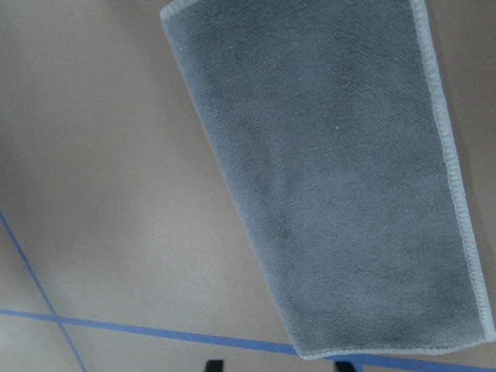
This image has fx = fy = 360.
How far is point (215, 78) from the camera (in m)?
0.230
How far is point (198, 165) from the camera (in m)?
0.270
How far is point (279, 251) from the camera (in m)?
0.260
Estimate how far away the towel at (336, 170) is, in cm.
22.4
